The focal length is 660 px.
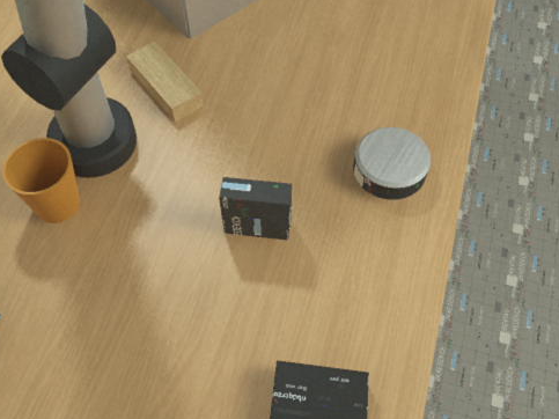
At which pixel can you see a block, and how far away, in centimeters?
(164,81), 83.0 centimeters

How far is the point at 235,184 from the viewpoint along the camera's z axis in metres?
0.689

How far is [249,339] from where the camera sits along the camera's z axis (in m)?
0.685

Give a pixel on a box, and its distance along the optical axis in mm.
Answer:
(256, 207), 690 mm

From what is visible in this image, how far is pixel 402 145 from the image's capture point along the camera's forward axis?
76.9 centimetres

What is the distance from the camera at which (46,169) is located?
75.1 cm

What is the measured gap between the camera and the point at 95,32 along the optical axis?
659mm

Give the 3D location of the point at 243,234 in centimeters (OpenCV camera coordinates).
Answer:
(-4.1, 2.8, 74.4)

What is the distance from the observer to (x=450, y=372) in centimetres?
163.6

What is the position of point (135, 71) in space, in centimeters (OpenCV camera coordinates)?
(-19.0, -18.3, 85.3)

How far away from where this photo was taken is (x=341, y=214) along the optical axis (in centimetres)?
76.2

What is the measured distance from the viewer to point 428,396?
160.5cm
